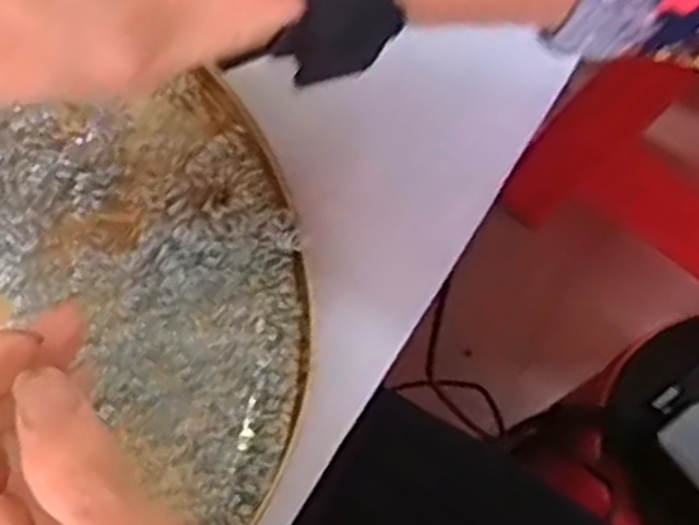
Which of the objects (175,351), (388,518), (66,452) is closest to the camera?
(66,452)

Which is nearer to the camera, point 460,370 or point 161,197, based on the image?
point 161,197

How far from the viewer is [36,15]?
24.5 centimetres

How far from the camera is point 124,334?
12.21 inches

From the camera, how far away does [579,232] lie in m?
1.081

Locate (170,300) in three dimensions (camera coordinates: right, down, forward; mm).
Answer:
(-59, 12, 316)

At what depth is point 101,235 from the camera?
1.070 feet

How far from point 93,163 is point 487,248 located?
31.27 inches

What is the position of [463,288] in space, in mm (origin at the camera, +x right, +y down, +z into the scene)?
(121, 29, 1099)

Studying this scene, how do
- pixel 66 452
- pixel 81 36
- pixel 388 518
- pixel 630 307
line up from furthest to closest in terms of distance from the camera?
pixel 630 307 > pixel 388 518 > pixel 81 36 > pixel 66 452

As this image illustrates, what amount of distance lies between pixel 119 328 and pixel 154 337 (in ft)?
0.040

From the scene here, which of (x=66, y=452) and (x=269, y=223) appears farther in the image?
(x=269, y=223)

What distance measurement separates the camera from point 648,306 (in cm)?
108.0

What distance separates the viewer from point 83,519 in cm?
21.1

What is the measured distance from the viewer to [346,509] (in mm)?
474

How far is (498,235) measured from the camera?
3.585 ft

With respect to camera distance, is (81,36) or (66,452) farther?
(81,36)

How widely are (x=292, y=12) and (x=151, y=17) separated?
0.123 ft

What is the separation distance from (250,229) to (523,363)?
0.803m

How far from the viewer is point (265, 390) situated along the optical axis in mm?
318

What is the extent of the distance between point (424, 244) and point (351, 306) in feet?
0.113

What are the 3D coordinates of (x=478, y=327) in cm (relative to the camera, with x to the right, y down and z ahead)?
(13.7, 7.2, 109.8)
